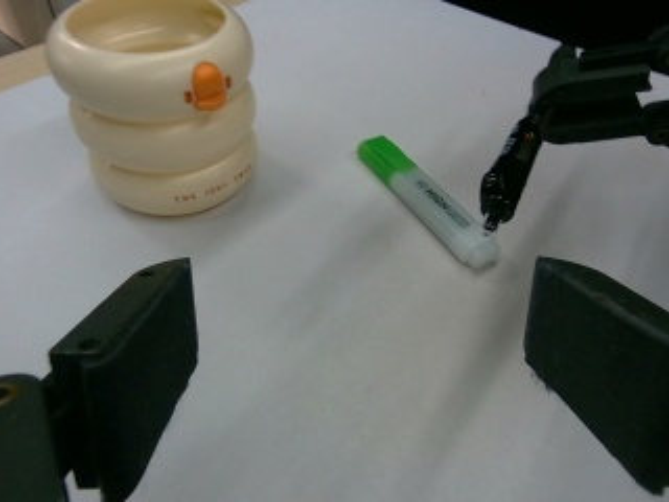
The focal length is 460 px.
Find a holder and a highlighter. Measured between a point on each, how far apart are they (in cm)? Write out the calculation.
Holder: at (147, 99), depth ≈ 20.9 cm
Highlighter: at (427, 199), depth ≈ 28.0 cm
Difference in the image plane ≈ 15.0 cm
Depth difference = 28.0 - 20.9 = 7.1 cm
Straight-line distance = √(difference in the image plane² + depth difference²) = √(15.0² + 7.1²) = 16.6 cm
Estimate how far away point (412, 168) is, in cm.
30.0
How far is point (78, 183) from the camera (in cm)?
28.9
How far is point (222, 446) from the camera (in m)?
0.190
